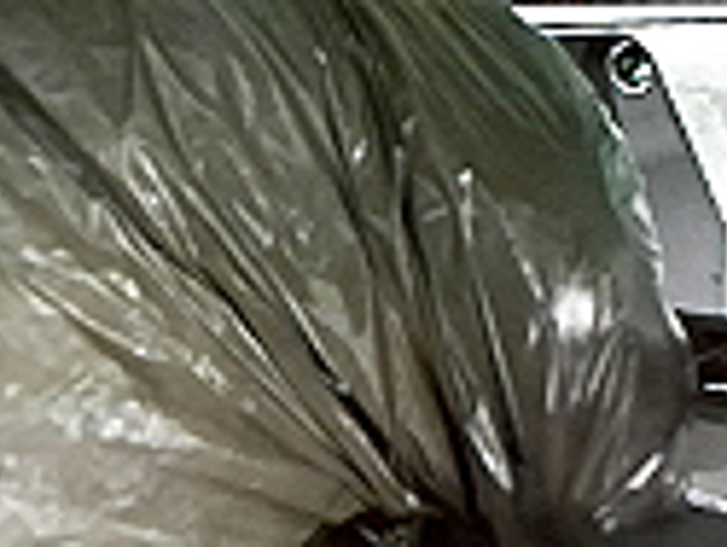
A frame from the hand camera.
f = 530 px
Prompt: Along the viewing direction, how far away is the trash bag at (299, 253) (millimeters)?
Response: 129 millimeters from the camera.

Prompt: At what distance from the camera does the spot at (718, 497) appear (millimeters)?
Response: Close to 171 millimeters.

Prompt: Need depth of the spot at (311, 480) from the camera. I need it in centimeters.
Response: About 13.3 centimeters.

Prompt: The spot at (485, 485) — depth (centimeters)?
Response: About 13.1 centimeters.

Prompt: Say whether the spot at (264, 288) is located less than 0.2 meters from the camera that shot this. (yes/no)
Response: Yes.

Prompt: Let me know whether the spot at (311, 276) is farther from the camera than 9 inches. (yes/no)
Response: No.

